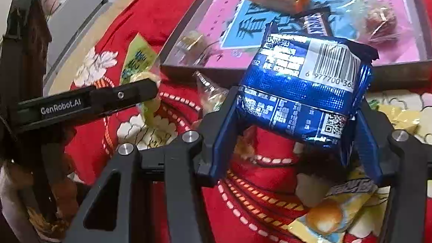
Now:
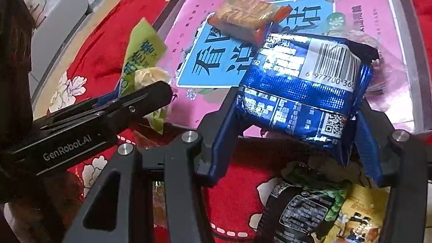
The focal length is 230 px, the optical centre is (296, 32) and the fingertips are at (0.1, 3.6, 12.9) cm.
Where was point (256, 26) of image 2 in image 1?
out of view
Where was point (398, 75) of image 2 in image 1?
[407, 32]
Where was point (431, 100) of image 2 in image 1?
out of view
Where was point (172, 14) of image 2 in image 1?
out of view
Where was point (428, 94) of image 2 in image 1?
[430, 44]
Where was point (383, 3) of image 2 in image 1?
out of view
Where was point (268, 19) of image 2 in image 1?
out of view
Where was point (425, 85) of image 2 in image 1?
[427, 38]
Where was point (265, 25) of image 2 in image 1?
out of view
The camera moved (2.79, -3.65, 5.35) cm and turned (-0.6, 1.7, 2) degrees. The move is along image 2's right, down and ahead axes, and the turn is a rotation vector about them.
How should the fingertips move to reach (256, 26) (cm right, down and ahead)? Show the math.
In image 1: out of view, so can't triangulate
Depth: about 21.1 cm
Right of the camera = (x - centre x) * depth / focal length = (256 - 296) * 21.1 / 230 = -3.7 cm
Down from the camera = (y - centre y) * depth / focal length = (26 - 32) * 21.1 / 230 = -0.6 cm
From the fingertips = (right, down, depth) - fingertips = (-3.7, -0.6, 21.1) - (0.1, 3.6, 12.9) = (-3.8, -4.2, 8.2) cm
Between the fingers? no
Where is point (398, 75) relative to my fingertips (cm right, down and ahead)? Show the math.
In image 1: (407, 32)
Lens distortion: significant, but it mostly cancels in the depth
With the camera's turn undone = (407, 32) rotated by (0.6, -1.7, -2) degrees = (399, 26)
Shift in y = 26 - 75 = -49 px
Pixels from centre = 26 - 32 = -6 px
Depth = (focal length * move down - pixels from centre * move ahead) / shift = (230 * (-3.65) - (-6) * 5.35) / (-49) = (-839.5 - (-32.1)) / (-49) = -807.4 / (-49) = 16.5 cm
Right of the camera: about 7.9 cm
Down from the camera: about 3.3 cm
From the fingertips = (right, down, depth) - fingertips = (7.9, 3.3, 16.5) - (0.1, 3.6, 12.9) = (7.8, -0.3, 3.6) cm
Between the fingers? no
